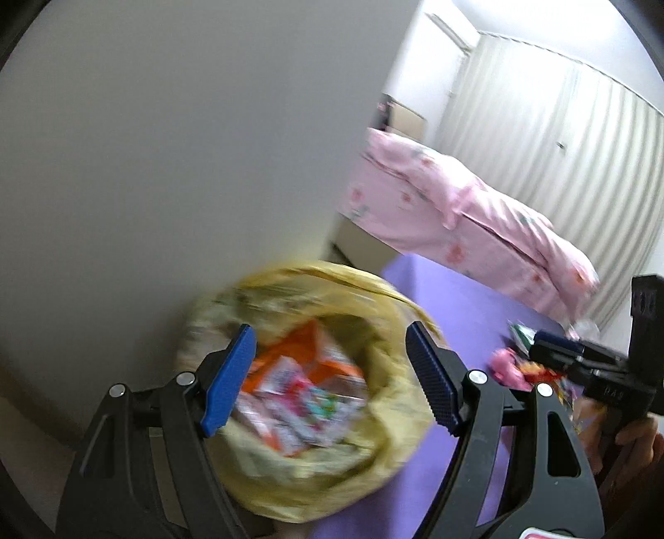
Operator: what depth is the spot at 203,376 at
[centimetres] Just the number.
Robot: 7.6
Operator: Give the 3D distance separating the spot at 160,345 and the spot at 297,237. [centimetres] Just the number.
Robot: 21.6
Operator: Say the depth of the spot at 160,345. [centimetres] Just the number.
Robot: 25.1
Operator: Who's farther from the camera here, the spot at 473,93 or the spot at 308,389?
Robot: spot at 473,93
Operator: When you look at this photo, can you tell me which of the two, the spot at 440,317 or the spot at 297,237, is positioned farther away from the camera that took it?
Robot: spot at 440,317
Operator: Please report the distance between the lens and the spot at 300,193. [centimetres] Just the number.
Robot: 23.8
